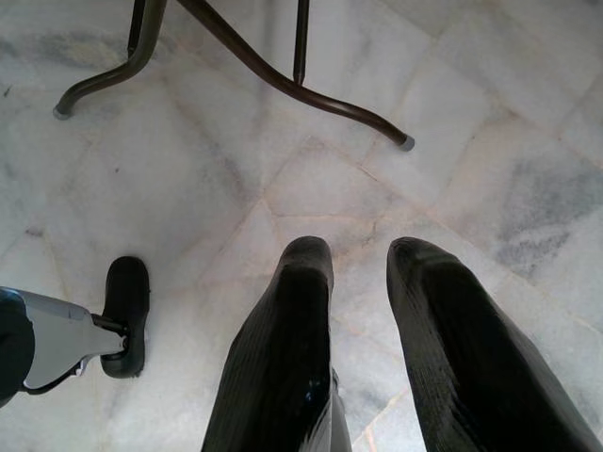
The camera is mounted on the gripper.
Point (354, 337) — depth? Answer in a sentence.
The distance between the lens and point (354, 337) is 628 mm.

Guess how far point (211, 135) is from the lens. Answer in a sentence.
The camera sees point (211, 135) at a depth of 674 mm.

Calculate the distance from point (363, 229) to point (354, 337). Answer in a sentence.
The estimated distance from point (354, 337) to point (363, 229) is 181 mm.

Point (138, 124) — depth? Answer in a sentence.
The distance between the camera and point (138, 124) comes out to 674 mm.

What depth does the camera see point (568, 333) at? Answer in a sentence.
Along the camera's viewing axis, point (568, 333) is 635 mm out.

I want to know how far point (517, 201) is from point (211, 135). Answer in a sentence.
Taking depth into account, point (517, 201) and point (211, 135) are 551 mm apart.

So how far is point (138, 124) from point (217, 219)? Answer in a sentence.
Point (217, 219) lies at a distance from point (138, 124) of about 225 mm.

